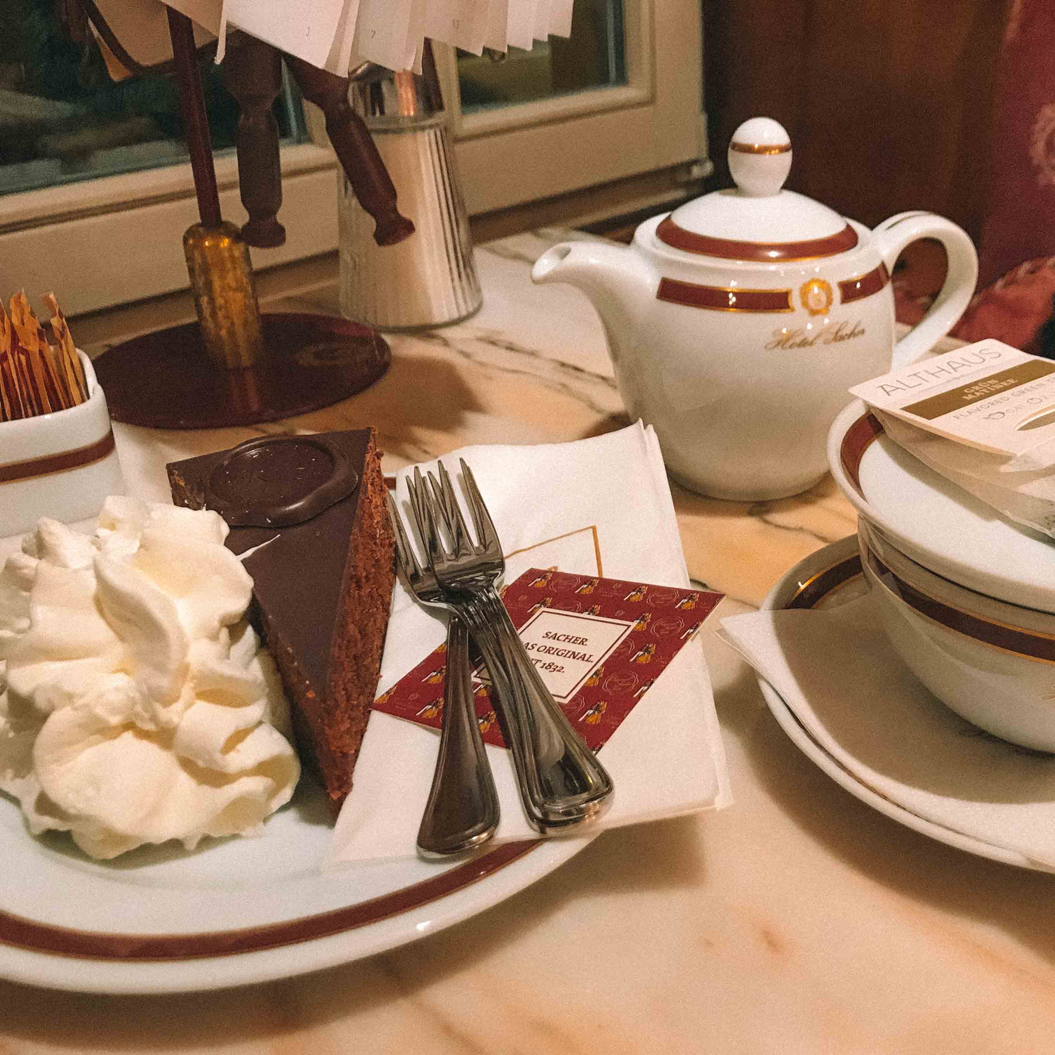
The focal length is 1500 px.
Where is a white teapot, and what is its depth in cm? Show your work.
Pixel: (757, 320)
Opposite edges: (617, 377), (962, 231)
Size in pixels = √((962 - 617)² + (377 - 231)²) = 375 px
Real size ≈ 13.9 cm
Distance from the camera = focal length × real size / size in pixels = 1500 × 13.9 / 375 = 55.6 cm
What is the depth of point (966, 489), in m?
0.44
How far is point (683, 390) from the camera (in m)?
0.56
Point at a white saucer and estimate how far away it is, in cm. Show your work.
Pixel: (835, 590)
Opposite edges: (790, 571), (990, 859)
Size in pixels = √((990 - 790)² + (859 - 571)²) = 351 px
Real size ≈ 11.7 cm
Distance from the camera = focal length × real size / size in pixels = 1500 × 11.7 / 351 = 50.0 cm
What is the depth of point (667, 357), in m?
0.56
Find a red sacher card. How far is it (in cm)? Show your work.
Pixel: (573, 651)
Opposite edges: (377, 708), (719, 600)
Size in pixels = √((719 - 377)² + (708 - 600)²) = 359 px
Real size ≈ 11.5 cm
Distance from the camera = focal length × real size / size in pixels = 1500 × 11.5 / 359 = 48.1 cm
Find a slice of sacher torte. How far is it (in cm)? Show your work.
Pixel: (310, 574)
Opposite edges: (278, 438), (339, 808)
Size in pixels = √((339 - 278)² + (808 - 438)²) = 375 px
Real size ≈ 12.5 cm
Distance from the camera = focal length × real size / size in pixels = 1500 × 12.5 / 375 = 50.0 cm
